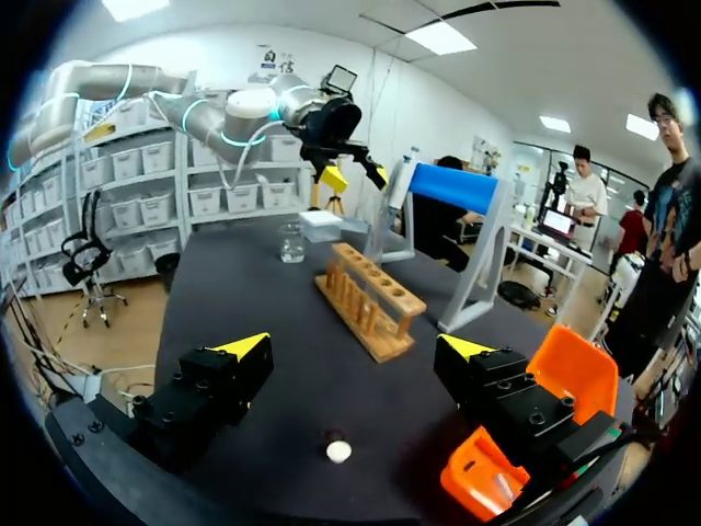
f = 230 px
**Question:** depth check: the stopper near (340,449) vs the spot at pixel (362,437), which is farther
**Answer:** The spot at pixel (362,437).

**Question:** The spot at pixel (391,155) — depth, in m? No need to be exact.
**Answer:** Roughly 2.89 m.

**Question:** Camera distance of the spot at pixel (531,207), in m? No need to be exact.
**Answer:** Roughly 1.36 m.

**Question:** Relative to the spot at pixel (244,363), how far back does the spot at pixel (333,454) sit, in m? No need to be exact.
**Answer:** Roughly 0.08 m.

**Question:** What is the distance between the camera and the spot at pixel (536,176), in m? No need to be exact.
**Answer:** Roughly 4.05 m.

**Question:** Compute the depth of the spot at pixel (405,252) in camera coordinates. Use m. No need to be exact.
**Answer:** Roughly 0.65 m.

